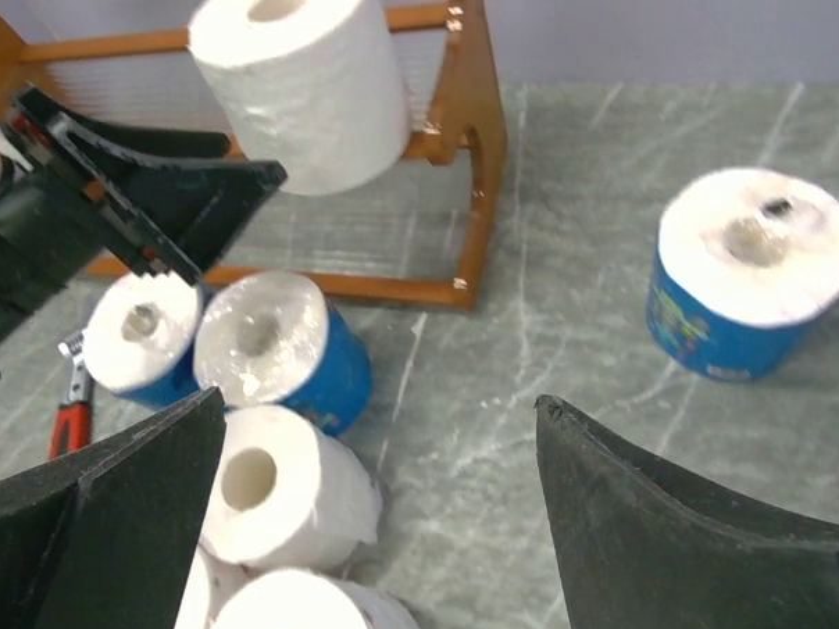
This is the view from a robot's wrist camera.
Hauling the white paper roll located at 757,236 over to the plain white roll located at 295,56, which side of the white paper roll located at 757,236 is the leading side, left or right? left
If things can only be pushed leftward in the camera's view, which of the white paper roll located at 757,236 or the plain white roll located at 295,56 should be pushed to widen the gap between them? the plain white roll
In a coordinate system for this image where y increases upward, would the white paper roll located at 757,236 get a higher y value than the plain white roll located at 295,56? no
